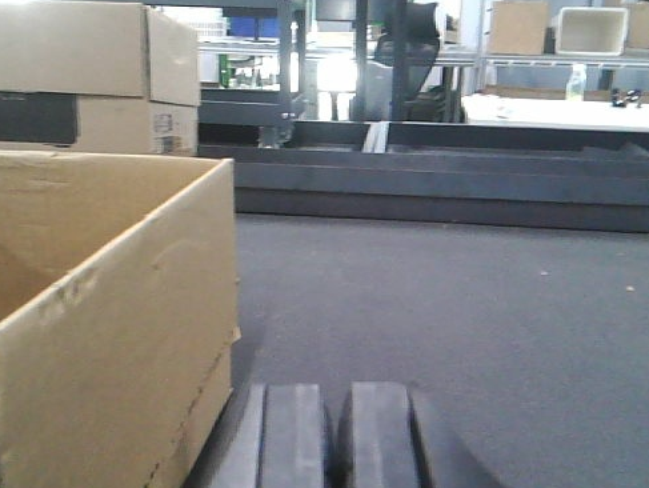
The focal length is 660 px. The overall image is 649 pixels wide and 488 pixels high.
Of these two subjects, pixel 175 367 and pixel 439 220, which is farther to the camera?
pixel 439 220

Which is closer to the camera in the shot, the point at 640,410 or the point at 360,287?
the point at 640,410

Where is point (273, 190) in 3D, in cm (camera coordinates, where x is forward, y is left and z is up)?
(97.8, 7.5, 8.0)

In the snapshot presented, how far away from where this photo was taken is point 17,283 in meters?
0.549

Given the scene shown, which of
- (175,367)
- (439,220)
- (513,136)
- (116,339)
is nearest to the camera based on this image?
(116,339)

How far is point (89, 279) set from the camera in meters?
0.275

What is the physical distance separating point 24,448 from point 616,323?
0.612m

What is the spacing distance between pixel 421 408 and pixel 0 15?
3.498 feet

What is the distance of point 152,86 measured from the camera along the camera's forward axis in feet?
3.314

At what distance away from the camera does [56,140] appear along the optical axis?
1037mm

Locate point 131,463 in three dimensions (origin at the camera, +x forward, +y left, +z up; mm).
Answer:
(337, 98, -111)

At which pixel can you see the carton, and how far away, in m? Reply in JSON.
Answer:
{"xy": [48, 338], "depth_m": 0.246}

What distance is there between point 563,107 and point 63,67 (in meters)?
1.857

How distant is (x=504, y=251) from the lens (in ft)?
2.870

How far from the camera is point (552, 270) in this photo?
82.0 cm

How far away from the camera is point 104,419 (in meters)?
0.300

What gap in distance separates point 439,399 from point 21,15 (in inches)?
32.52

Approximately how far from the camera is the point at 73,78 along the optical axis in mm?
1002
